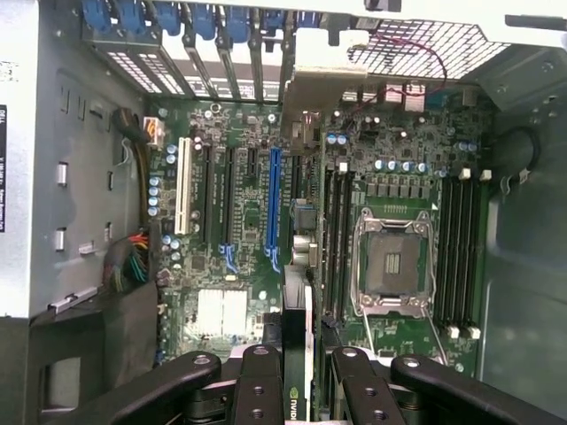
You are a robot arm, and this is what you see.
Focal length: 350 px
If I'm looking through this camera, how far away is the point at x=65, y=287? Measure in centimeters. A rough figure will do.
21 cm.
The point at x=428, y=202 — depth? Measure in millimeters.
331 mm.
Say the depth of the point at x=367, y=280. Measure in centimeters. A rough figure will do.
33 cm.
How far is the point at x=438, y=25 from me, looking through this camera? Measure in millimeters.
191 mm.
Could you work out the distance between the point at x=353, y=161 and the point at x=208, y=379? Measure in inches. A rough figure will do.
11 in.
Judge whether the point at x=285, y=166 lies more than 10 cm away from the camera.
Yes.
